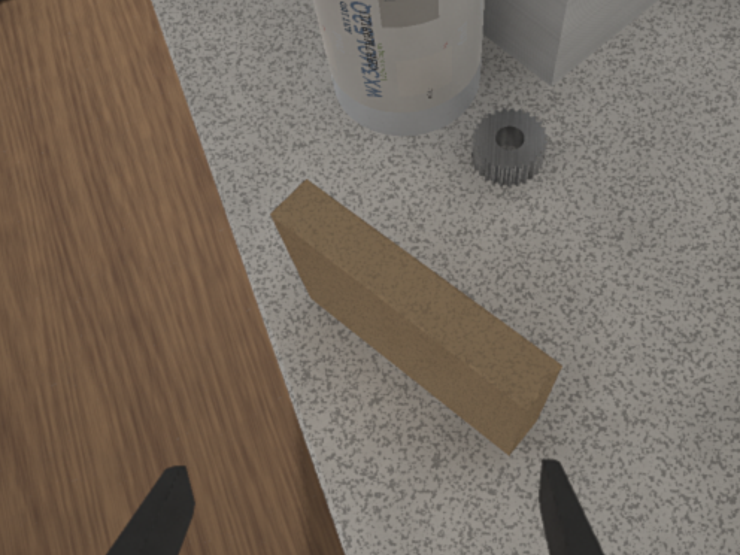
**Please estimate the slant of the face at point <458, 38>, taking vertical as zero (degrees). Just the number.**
0

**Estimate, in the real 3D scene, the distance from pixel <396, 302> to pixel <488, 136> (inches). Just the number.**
4

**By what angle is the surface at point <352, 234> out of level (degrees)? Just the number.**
0

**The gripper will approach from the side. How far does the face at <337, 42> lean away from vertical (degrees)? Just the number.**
1

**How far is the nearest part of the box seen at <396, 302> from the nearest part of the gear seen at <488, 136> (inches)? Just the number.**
3

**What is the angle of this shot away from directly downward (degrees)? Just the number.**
27

